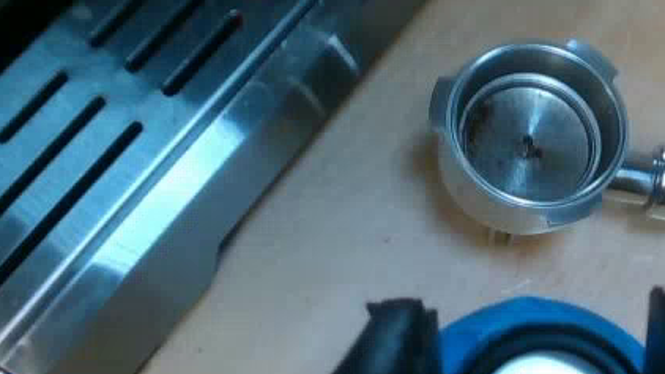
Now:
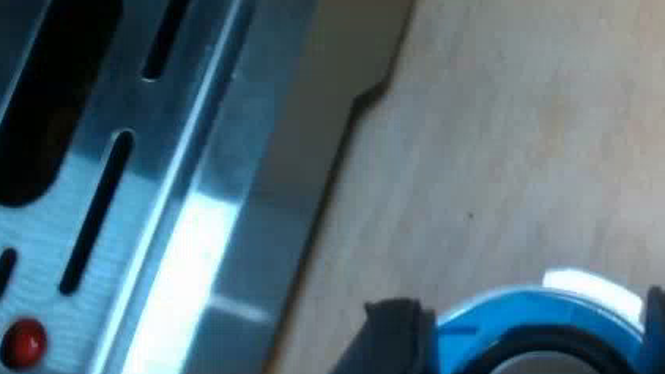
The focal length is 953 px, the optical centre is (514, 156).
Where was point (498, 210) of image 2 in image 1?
hidden
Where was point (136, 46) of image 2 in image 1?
out of view
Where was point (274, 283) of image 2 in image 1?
[393, 21]
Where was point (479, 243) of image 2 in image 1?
hidden
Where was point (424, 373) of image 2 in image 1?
on the gripper
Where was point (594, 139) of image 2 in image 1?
[605, 28]
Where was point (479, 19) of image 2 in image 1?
out of view
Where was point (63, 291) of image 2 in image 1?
out of view
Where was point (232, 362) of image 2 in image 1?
[357, 50]
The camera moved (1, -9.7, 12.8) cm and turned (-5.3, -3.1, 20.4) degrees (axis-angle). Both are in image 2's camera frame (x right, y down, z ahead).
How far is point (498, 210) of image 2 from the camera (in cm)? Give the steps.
Match in image 1: hidden, so can't triangulate
Depth by eye ≈ 25.4 cm
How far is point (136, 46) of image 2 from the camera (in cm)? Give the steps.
Match in image 1: out of view, so can't triangulate
Depth by eye ≈ 21.6 cm
